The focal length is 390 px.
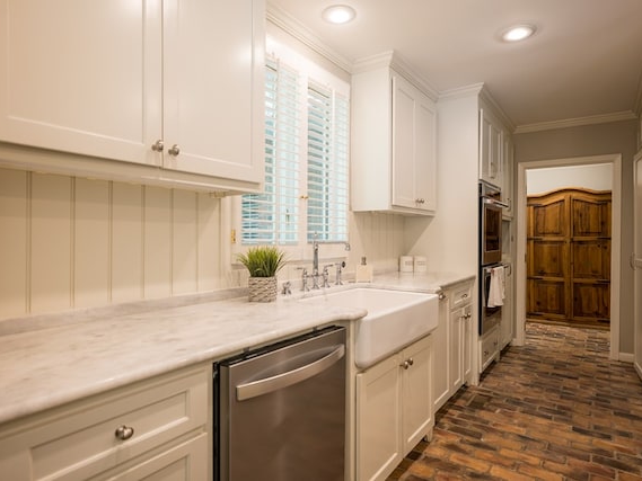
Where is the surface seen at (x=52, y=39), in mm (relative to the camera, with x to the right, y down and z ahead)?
(-717, -537, 1053)

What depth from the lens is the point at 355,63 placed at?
2810 millimetres

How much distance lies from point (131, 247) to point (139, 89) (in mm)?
605

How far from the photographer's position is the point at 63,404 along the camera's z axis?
0.80 metres

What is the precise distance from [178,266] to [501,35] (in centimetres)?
233

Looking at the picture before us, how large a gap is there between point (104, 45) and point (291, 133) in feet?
4.01

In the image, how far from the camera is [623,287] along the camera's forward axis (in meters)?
4.00

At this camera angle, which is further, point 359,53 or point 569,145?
point 569,145

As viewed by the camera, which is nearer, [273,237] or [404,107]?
[273,237]

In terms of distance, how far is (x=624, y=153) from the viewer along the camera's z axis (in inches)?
158

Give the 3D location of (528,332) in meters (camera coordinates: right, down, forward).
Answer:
(2.70, 1.20, 5.11)

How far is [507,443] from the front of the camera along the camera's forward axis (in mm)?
2358

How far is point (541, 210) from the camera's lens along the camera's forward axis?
5.73 meters

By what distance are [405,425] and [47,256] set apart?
5.81ft

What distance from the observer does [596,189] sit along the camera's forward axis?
5490 millimetres

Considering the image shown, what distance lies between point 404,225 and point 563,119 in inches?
88.2

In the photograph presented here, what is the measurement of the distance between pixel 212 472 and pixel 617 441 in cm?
254

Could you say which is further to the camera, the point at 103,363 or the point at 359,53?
the point at 359,53

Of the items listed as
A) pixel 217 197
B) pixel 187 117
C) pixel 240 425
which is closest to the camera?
pixel 240 425

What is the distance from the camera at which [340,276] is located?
2.59m

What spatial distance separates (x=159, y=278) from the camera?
1.64 metres

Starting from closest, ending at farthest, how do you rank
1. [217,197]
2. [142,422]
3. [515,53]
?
[142,422], [217,197], [515,53]

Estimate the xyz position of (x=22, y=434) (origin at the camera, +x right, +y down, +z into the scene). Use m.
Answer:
(-0.57, 0.37, 0.76)
